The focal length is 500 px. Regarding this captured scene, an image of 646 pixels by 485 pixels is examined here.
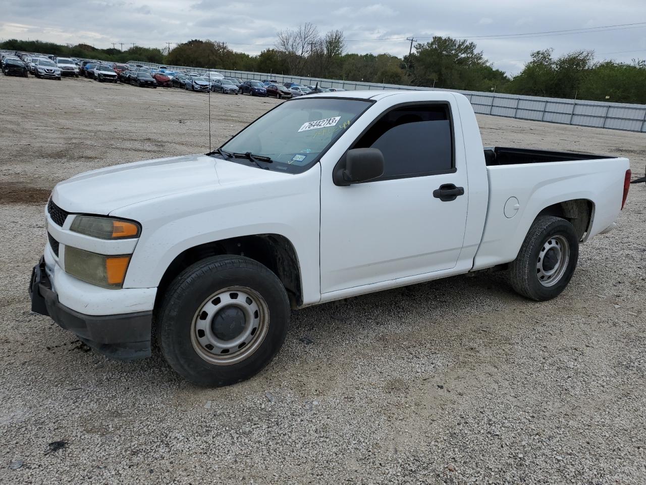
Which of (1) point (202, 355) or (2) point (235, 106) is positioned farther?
(2) point (235, 106)

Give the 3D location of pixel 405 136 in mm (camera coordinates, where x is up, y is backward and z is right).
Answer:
(790, -3740, 610)

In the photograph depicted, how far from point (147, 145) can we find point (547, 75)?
6621cm

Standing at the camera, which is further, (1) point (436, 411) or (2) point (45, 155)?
(2) point (45, 155)

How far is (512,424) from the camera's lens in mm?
2979

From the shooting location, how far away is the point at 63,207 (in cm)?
300

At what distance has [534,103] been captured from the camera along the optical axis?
40.6m

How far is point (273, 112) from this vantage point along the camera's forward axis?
4367mm

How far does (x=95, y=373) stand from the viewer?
10.8 feet

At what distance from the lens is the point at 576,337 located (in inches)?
163

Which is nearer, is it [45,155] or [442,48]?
[45,155]

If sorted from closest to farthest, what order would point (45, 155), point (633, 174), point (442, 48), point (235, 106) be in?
point (45, 155)
point (633, 174)
point (235, 106)
point (442, 48)

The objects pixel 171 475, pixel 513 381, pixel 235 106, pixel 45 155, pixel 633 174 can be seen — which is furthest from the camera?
pixel 235 106

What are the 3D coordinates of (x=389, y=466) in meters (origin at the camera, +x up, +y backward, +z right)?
(-1.16, -2.60, 0.35)

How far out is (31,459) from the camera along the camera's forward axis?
8.23 feet

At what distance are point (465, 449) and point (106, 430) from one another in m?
1.97

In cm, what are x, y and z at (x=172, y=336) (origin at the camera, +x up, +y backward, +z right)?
(-54, -288, -86)

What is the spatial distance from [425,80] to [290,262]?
81.3 metres

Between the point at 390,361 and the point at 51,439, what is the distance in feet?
7.09

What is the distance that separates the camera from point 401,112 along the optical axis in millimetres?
3758

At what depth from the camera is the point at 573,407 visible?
10.4ft

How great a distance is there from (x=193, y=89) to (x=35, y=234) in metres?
40.8

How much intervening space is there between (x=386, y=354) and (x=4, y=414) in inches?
95.7
